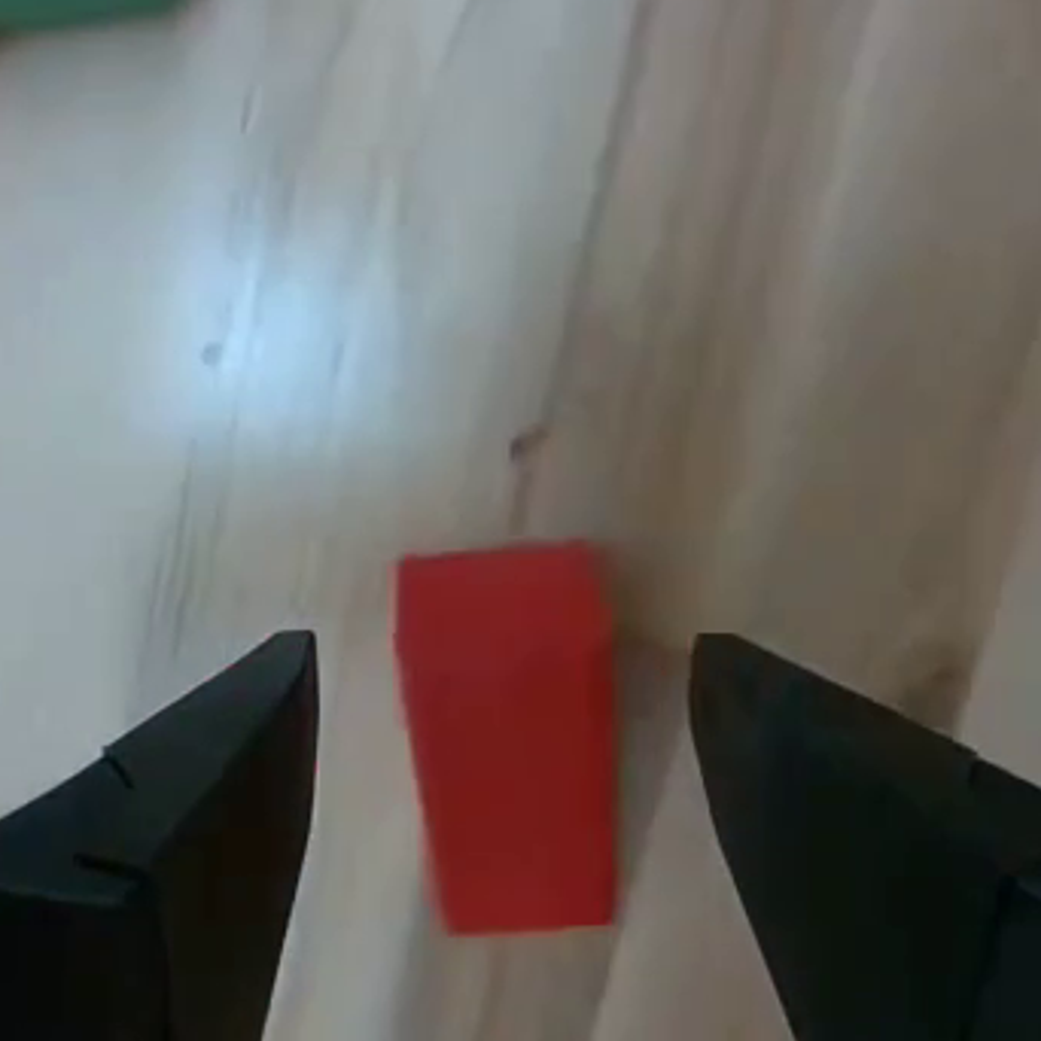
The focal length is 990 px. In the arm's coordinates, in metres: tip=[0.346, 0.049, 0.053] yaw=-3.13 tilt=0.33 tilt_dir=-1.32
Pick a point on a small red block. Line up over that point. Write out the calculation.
Small red block: pixel (503, 735)
Where the gripper would land: (515, 641)
Gap right in the picture ≈ -0.001 m
Gap up in the picture ≈ -0.014 m
Picture right, in the arm's axes = (cos(yaw), sin(yaw)) = (cos(-3.13), sin(-3.13)) = (-1.000, -0.012)
Picture up, in the arm's axes = (-sin(yaw), cos(yaw)) = (0.012, -1.000)
Move = gap right × picture right + gap up × picture up = -0.001 × (-1.000, -0.012) + (-0.014) × (0.012, -1.000) = (0.001, 0.014) m
Target = tip + move = (0.346, 0.049) + (0.001, 0.014) = (0.347, 0.063) m
Length of the move = √(0.001² + 0.014²) = 0.014 m
Lined up already (within 0.02 m)? 0.014 < 0.02, so yes
